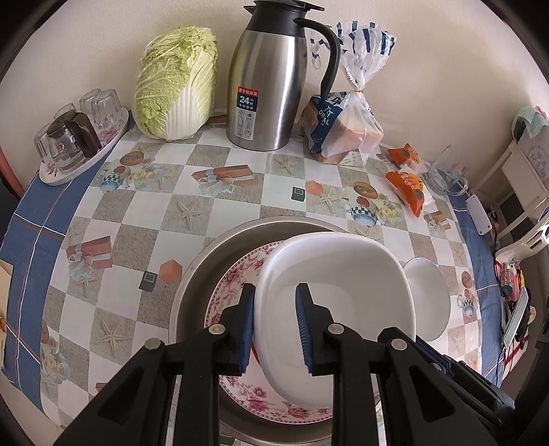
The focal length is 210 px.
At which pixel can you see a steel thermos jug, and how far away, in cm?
(271, 79), 24.3 cm

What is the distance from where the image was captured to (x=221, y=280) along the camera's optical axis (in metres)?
0.18

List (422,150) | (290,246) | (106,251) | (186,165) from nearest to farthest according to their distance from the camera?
1. (290,246)
2. (106,251)
3. (186,165)
4. (422,150)

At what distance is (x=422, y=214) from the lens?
352 mm

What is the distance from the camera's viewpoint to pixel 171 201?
273 mm

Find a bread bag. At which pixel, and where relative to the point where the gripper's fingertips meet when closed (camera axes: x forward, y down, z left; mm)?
(347, 117), offset (145, -219, -114)

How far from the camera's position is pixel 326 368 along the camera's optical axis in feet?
0.21

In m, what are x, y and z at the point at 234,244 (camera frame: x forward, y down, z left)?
(0.201, 0.009, 0.038)

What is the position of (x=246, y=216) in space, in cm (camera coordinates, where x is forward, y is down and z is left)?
(28.1, -2.6, 3.6)

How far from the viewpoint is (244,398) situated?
133 mm

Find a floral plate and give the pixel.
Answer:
[237, 292]

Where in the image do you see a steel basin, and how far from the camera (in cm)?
(206, 271), 18.3 cm

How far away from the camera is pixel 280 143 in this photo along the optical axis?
35.7 centimetres

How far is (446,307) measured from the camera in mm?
208

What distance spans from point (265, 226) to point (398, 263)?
13.1 cm

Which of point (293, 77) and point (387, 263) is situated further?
point (293, 77)

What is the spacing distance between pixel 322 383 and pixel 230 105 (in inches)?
14.89

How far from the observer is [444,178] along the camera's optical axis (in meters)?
0.38

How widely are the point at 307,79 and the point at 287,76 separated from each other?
137 millimetres

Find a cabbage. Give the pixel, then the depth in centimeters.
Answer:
(175, 86), 22.1 centimeters

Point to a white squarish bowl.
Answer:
(336, 292)

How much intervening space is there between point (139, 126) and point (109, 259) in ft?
0.74

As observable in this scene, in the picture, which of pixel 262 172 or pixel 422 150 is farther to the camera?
pixel 422 150
